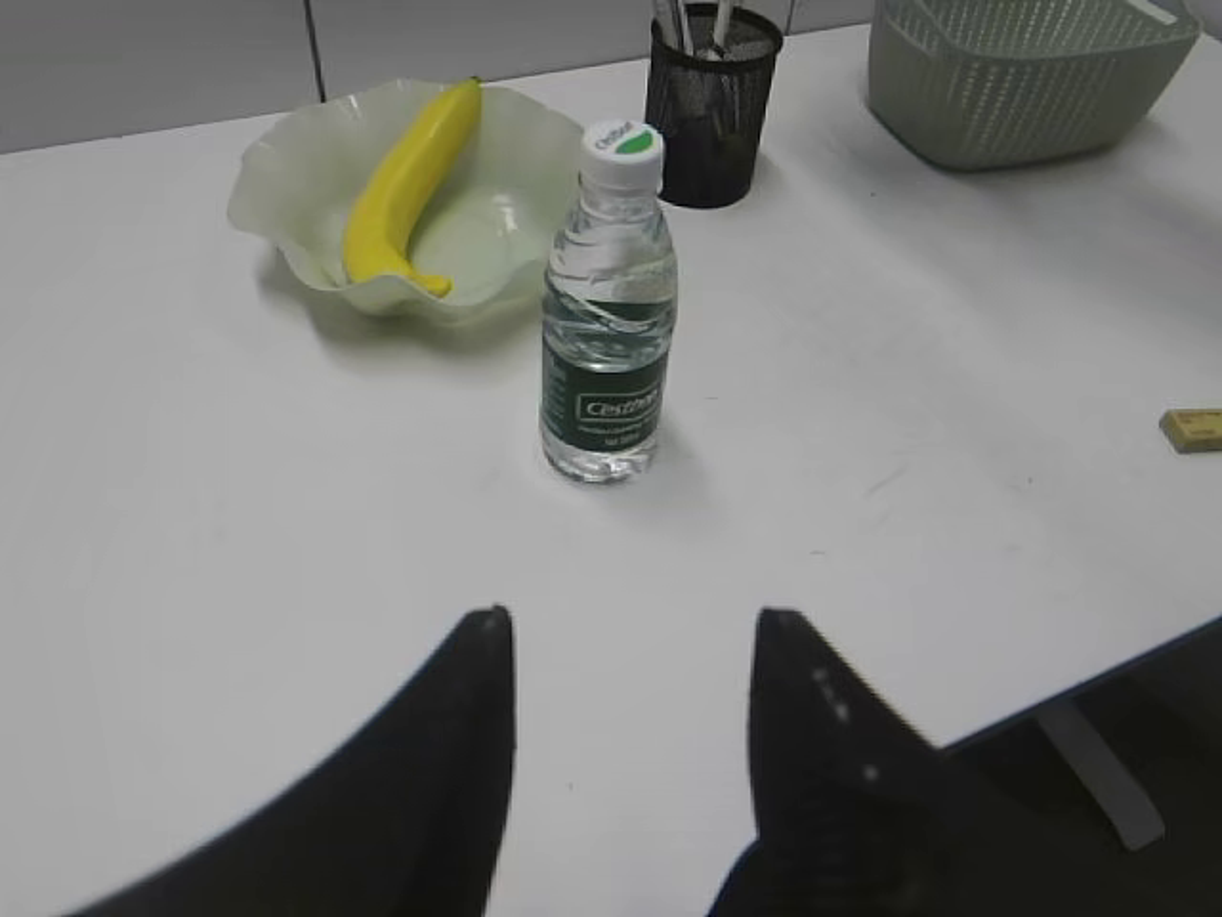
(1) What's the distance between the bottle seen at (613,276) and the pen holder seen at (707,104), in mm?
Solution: About 257 millimeters
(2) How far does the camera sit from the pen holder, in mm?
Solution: About 578 millimeters
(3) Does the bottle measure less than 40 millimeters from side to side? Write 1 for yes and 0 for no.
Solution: 0
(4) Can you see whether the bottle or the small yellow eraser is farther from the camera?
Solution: The small yellow eraser
